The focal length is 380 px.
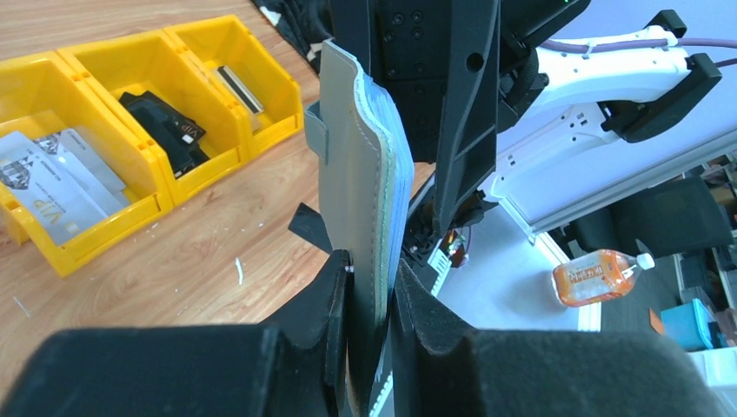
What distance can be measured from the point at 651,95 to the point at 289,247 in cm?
46.0

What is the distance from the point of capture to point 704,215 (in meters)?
2.13

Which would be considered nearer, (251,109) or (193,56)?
(193,56)

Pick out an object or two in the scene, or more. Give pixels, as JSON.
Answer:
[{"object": "card holder", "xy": [355, 174]}]

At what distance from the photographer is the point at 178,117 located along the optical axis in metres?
0.47

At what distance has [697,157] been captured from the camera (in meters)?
0.70

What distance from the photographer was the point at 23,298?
328 millimetres

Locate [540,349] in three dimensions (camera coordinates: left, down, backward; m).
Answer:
(-0.014, 0.012, -0.033)

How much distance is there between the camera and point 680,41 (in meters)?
0.39

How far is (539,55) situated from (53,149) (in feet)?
1.61

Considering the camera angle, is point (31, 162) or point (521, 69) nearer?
point (521, 69)

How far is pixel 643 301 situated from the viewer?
11.318 feet

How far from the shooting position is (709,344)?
3.15m

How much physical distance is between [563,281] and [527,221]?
0.561 ft

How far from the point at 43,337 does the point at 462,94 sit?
40.0 cm

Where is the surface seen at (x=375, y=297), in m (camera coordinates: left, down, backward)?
(0.000, 0.025, -0.112)

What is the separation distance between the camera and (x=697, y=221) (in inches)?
83.59

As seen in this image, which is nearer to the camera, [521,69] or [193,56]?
[521,69]
